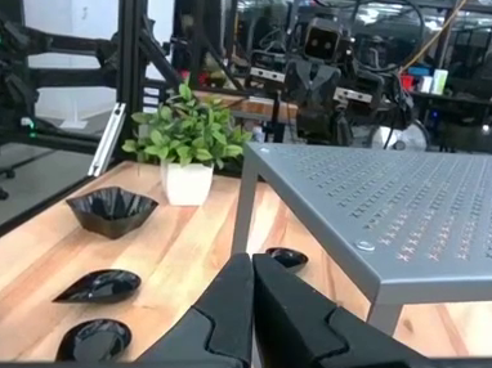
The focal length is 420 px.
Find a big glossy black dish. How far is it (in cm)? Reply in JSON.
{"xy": [112, 211], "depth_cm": 53.3}
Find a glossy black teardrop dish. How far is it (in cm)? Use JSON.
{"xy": [98, 340], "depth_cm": 32.0}
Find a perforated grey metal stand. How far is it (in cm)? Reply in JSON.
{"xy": [444, 227], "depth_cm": 22.6}
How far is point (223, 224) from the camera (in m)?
0.560
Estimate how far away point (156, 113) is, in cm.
58.9
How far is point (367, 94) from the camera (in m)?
0.576
